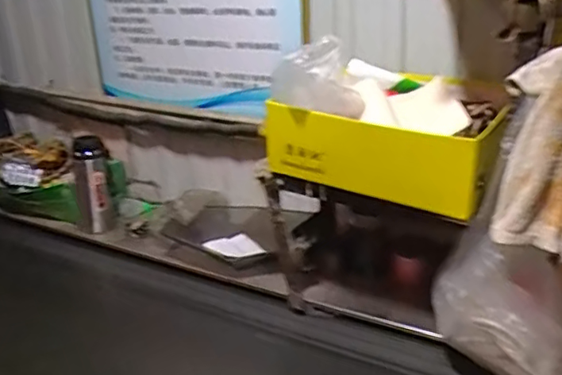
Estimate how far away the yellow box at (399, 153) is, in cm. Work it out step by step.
Edges: (260, 132), (500, 139)
Real span ≈ 38.6 cm
Span in pixels = √((500 - 260)² + (139 - 132)²) = 240 px
Focal length ≈ 560 px
Distance = focal length · real span / span in pixels = 560 · 38.6 / 240 = 90.1 cm
